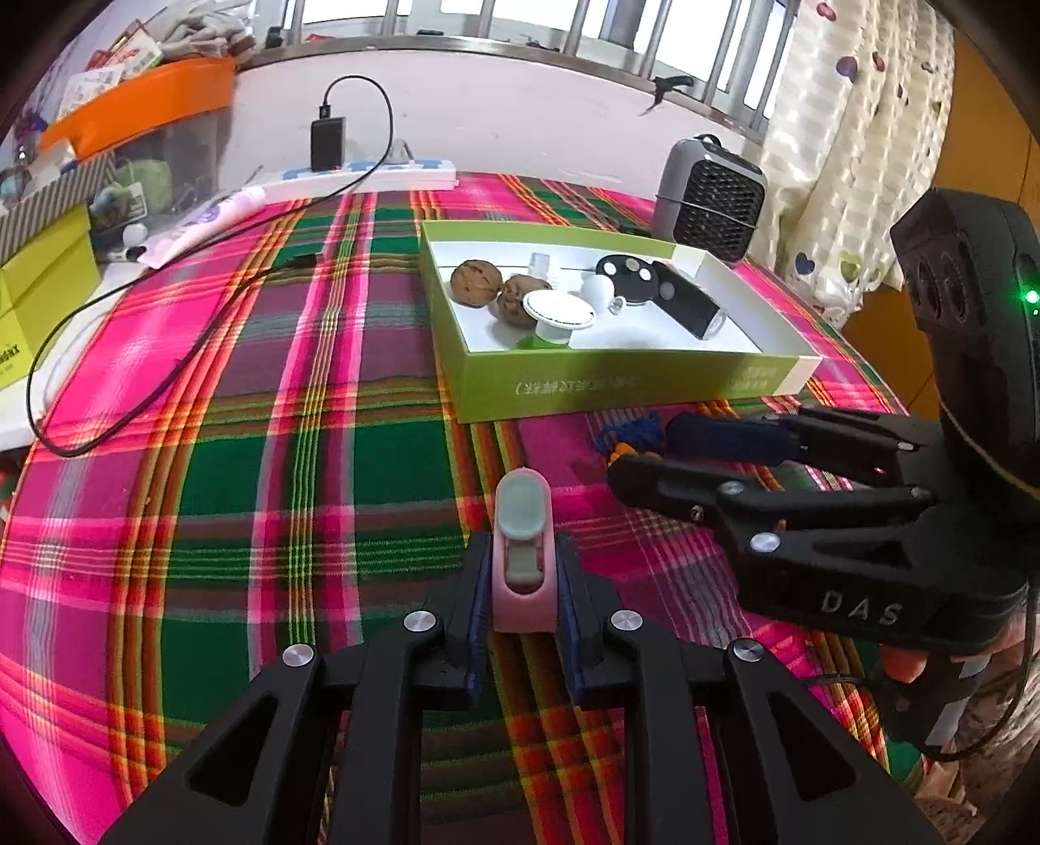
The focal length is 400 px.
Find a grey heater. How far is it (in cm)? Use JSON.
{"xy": [713, 192], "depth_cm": 29.7}
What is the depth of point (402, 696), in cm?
5.6
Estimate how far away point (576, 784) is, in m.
0.08
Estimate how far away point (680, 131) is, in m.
0.51
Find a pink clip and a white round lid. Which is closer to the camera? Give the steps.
Pink clip: at (525, 541), depth ≈ 11.2 cm
White round lid: at (561, 309), depth ≈ 17.1 cm
Depths: 11.2 < 17.1
Closer: pink clip
